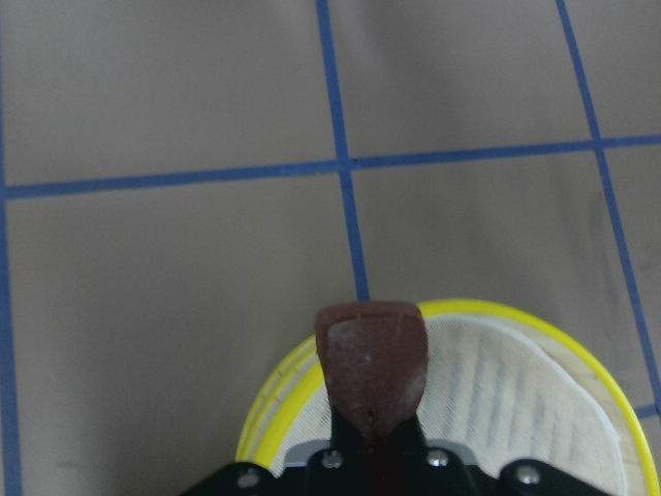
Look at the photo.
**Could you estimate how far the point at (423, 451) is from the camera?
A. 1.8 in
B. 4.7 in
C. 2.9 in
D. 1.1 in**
B. 4.7 in

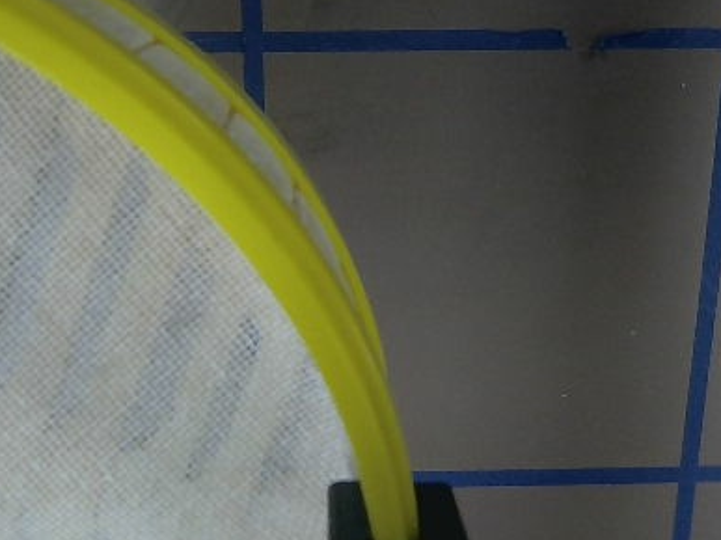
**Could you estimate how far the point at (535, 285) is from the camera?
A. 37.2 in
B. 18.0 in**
B. 18.0 in

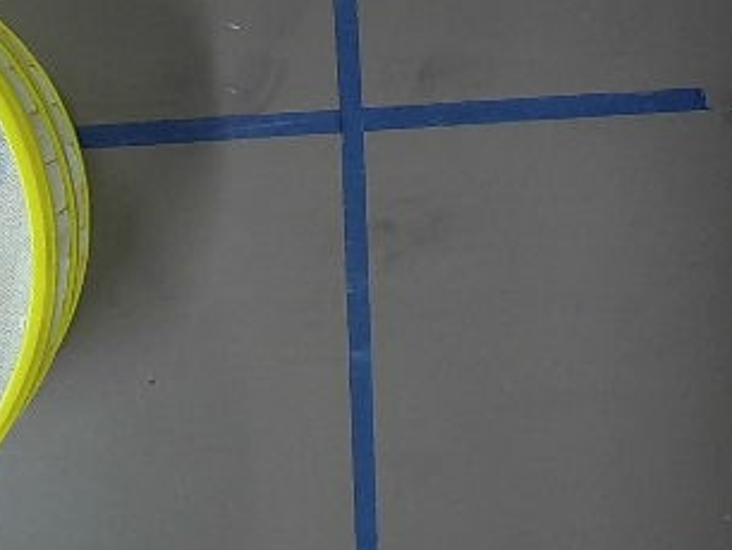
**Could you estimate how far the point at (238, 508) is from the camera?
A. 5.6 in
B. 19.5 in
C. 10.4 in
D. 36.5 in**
B. 19.5 in

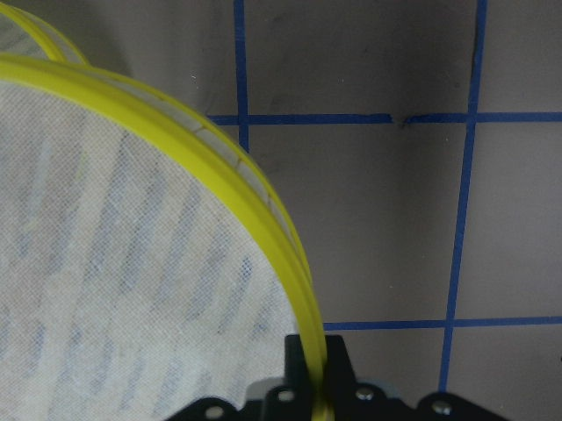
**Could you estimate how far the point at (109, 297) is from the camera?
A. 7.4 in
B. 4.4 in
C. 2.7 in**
A. 7.4 in

